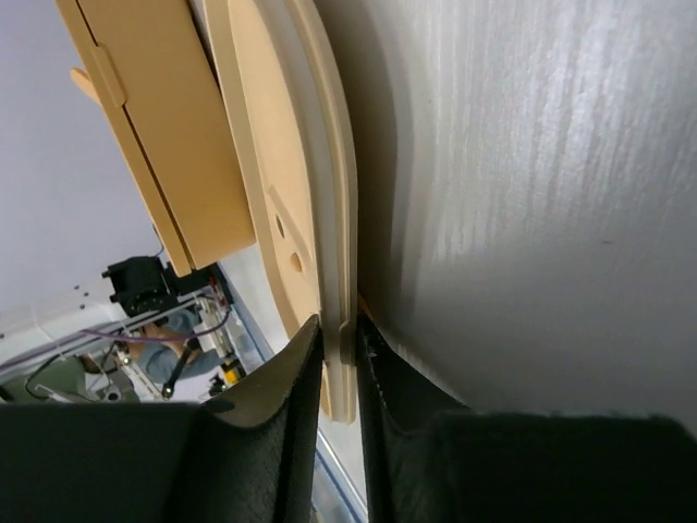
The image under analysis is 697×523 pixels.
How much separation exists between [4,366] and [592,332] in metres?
1.003

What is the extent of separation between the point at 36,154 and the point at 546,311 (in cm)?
95.2

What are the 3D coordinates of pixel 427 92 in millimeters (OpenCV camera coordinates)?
(14, -31, 77)

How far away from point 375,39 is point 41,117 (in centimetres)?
89.2

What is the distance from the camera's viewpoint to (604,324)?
0.063 m

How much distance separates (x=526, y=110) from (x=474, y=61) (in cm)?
1.2

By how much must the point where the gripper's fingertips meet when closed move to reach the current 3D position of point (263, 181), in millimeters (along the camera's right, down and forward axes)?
(-34, -57, 40)

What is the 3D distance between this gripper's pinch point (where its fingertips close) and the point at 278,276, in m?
0.085

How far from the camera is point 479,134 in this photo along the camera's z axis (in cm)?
7.0

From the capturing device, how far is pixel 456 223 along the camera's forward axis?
8.5 cm

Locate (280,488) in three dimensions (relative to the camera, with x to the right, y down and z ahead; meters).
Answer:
(-0.010, 0.032, 0.060)

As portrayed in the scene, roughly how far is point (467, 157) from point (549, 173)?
0.017 metres

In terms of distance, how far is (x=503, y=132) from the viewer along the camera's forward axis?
0.065 m

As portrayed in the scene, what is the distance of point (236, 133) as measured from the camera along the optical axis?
7.05 inches

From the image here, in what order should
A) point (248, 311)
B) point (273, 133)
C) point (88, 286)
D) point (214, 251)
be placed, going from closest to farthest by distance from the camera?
point (273, 133) < point (214, 251) < point (248, 311) < point (88, 286)

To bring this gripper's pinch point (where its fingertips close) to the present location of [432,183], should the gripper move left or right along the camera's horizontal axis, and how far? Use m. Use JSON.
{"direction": "right", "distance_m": 0.021}

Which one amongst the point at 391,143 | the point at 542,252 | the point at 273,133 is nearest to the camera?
the point at 542,252

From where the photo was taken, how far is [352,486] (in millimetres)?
353

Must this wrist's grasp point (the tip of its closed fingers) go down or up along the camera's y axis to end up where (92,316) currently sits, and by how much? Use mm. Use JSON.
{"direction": "down", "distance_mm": 56}

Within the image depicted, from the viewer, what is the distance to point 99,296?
625 millimetres

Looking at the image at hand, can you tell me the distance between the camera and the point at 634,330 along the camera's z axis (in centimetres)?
5.9

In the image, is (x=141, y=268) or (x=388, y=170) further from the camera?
(x=141, y=268)

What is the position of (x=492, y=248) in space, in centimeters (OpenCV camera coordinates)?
(2.7, -0.3, 7.9)

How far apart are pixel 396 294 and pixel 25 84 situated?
0.878m

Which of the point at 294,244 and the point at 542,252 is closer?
the point at 542,252

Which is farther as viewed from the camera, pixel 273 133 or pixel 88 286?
pixel 88 286

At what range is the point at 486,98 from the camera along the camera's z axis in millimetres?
66
